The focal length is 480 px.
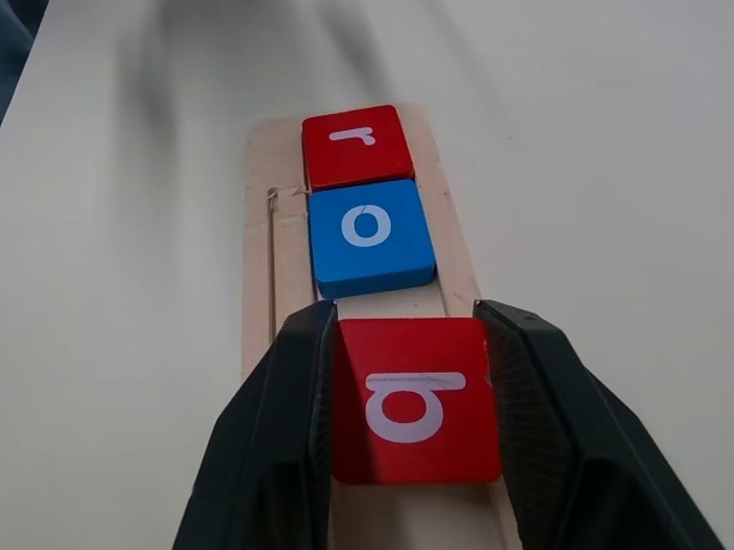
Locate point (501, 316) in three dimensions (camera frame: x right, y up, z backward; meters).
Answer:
(0.026, -0.008, -0.090)

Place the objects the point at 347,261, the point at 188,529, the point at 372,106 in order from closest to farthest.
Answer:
the point at 188,529 < the point at 347,261 < the point at 372,106

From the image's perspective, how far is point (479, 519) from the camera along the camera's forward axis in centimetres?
10.3

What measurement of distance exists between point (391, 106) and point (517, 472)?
0.402ft

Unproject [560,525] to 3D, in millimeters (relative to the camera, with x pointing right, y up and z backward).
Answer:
(27, -34, -65)

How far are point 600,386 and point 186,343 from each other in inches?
4.10

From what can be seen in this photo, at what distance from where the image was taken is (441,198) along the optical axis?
0.486 ft

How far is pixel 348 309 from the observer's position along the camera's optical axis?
12.9cm

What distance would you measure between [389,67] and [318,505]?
0.166 m

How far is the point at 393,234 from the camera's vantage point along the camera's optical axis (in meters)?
0.132

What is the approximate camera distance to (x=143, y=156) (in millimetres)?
167

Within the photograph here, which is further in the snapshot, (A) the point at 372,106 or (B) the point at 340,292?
(A) the point at 372,106

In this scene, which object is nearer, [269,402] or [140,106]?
[269,402]

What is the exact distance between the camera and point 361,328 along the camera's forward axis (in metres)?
0.099

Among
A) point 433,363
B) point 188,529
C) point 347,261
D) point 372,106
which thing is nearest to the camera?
point 188,529

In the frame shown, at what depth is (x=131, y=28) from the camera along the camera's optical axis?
20.6 cm

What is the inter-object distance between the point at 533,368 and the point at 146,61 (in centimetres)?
19.8

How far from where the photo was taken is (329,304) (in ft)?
0.322

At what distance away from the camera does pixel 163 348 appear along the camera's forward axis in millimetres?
130

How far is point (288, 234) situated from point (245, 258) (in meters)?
0.015

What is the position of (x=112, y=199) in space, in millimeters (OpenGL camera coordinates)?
(-87, 26, -158)

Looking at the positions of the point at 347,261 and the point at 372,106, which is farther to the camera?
the point at 372,106

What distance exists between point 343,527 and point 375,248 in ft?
0.225
